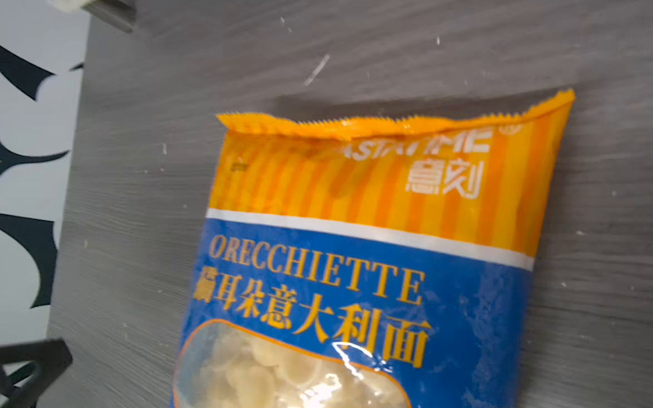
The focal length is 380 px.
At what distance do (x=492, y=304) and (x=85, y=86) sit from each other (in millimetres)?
571

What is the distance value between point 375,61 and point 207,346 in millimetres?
165

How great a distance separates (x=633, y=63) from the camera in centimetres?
13.2

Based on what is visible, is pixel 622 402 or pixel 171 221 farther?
pixel 171 221

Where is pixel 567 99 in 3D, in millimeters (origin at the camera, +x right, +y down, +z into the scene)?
(93, -38, 138)

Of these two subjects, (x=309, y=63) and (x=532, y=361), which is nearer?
(x=532, y=361)

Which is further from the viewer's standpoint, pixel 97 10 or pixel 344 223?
pixel 97 10

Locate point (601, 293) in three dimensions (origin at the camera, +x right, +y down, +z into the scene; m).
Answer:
(0.101, 0.030, 0.123)

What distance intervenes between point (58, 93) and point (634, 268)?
69.2cm

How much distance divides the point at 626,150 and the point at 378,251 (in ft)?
0.323

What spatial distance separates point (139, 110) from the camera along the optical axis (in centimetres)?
41.9

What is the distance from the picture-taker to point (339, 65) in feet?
0.781

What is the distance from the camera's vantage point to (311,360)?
0.142 metres

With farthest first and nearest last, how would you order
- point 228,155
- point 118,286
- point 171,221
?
point 118,286 > point 171,221 > point 228,155

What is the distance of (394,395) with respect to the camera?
125 mm

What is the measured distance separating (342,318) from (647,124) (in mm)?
130

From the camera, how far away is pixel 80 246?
18.72 inches

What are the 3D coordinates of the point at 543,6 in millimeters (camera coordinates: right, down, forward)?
(93, -78, 160)

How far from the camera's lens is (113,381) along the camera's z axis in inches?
14.54

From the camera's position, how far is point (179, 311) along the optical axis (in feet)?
1.026

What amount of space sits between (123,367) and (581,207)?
389 millimetres

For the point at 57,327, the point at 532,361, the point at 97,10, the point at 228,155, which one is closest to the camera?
the point at 532,361

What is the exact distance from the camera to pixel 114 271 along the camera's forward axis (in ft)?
1.328
